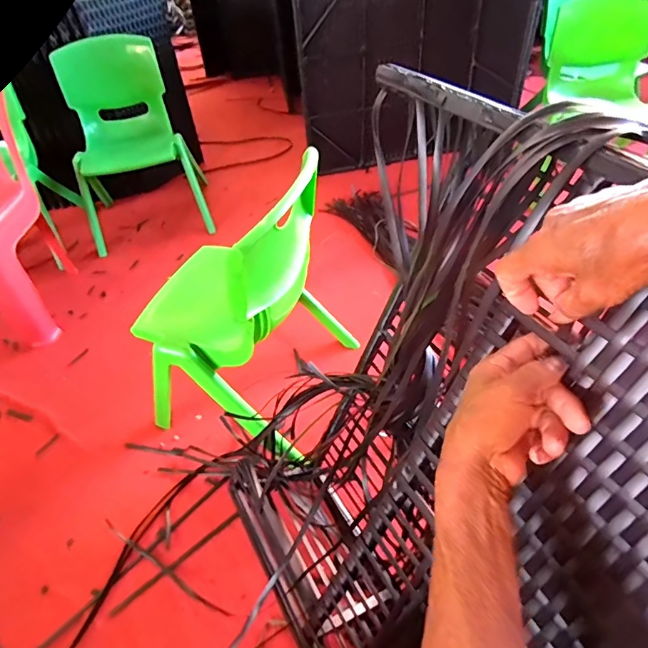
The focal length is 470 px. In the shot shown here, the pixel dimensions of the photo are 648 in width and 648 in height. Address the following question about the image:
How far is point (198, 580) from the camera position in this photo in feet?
2.54

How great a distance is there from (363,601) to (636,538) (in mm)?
513

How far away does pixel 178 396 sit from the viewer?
106.3 centimetres

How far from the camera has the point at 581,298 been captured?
0.28 meters

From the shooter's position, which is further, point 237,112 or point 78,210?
point 237,112

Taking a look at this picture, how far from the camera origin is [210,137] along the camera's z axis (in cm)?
210.9

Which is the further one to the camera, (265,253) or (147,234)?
(147,234)

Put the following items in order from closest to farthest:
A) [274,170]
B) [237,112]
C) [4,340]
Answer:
[4,340] < [274,170] < [237,112]

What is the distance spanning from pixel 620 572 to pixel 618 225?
231mm

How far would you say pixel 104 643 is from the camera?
0.72 m

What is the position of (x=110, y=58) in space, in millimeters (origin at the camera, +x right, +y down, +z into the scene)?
(-625, -777, 1364)

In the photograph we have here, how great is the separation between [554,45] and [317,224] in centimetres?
92.4

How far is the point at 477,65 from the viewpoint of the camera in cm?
153.7

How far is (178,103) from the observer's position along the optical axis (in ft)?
5.11

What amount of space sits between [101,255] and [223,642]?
1.16m

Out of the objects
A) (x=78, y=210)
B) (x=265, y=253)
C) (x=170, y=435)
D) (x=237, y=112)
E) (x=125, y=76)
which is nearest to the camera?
(x=265, y=253)

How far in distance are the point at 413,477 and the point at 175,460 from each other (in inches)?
24.54

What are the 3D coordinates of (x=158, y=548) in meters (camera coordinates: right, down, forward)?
(-0.293, 0.396, 0.823)

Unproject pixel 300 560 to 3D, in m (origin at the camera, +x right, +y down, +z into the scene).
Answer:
(-0.037, 0.379, 0.747)

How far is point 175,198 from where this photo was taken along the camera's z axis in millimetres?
1707

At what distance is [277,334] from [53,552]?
0.64 meters

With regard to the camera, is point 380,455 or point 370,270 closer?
point 380,455

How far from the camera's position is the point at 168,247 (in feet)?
4.80
